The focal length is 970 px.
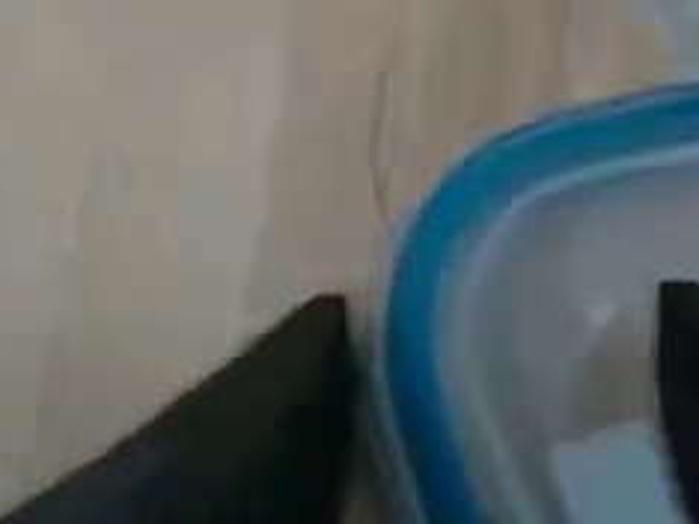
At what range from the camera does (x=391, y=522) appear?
0.303ft

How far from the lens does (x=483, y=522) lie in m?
0.093

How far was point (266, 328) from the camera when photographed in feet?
0.295

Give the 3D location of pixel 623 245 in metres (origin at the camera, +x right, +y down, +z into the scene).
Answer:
(0.028, -0.002, 0.099)

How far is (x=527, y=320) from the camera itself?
97 mm

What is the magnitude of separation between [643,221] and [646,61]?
0.017 metres

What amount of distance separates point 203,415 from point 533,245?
1.54 inches

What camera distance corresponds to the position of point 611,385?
0.097m

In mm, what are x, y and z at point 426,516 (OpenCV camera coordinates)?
(7, 24, 92)

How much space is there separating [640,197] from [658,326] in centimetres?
1.5

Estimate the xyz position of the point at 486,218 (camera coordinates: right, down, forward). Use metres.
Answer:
(0.014, -0.004, 0.097)

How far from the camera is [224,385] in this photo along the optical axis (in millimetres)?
81

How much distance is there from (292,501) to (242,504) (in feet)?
0.046

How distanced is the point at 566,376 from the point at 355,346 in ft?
0.071

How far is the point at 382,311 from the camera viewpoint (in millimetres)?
92

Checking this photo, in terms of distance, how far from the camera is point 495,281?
0.096 meters

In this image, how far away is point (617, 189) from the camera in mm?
100
